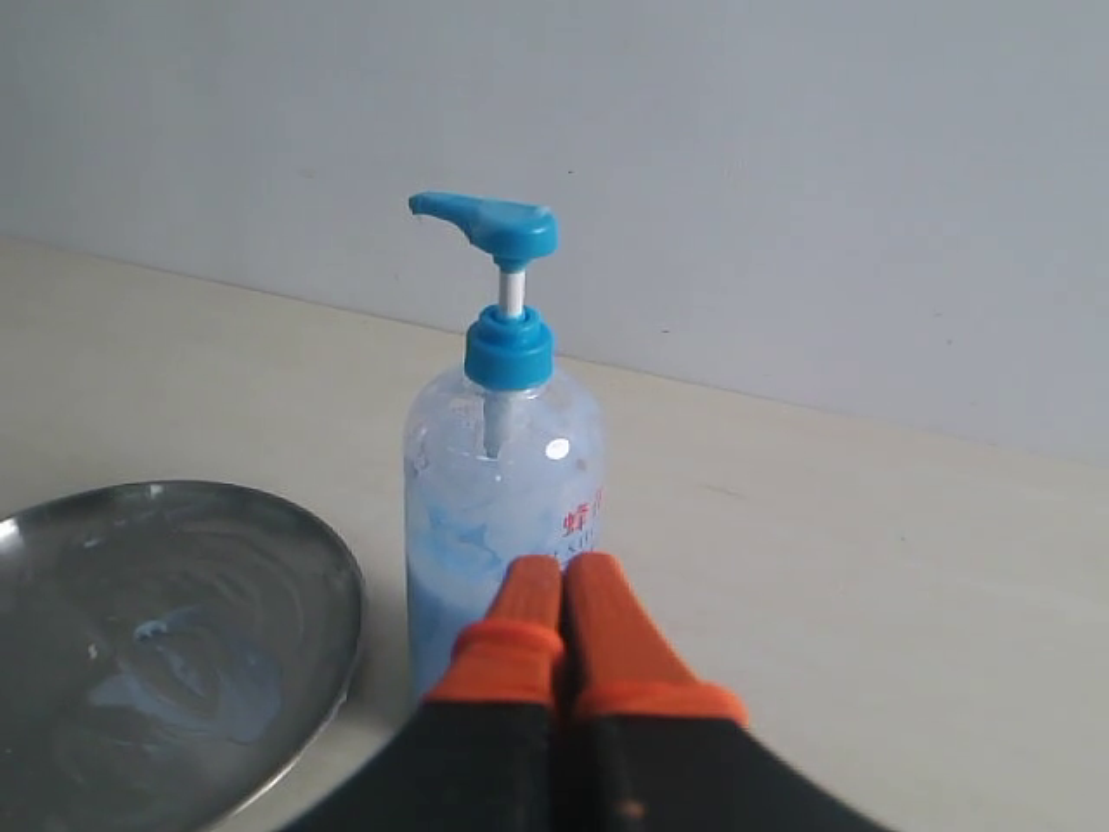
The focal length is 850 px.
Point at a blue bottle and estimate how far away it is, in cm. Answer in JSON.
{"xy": [499, 470], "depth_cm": 33.5}
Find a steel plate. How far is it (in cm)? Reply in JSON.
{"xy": [175, 643], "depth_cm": 46.1}
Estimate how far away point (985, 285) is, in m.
0.61
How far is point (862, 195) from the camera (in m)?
0.60
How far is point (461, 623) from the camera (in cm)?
36.6
